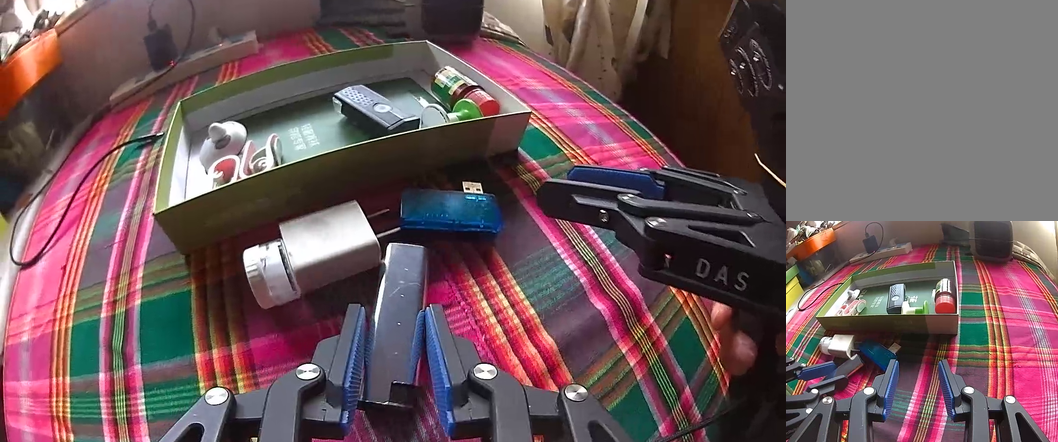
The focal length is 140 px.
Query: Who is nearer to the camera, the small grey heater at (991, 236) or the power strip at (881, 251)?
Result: the small grey heater
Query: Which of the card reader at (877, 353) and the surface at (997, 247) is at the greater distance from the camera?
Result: the surface at (997, 247)
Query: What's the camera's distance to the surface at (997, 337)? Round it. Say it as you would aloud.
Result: sixteen centimetres
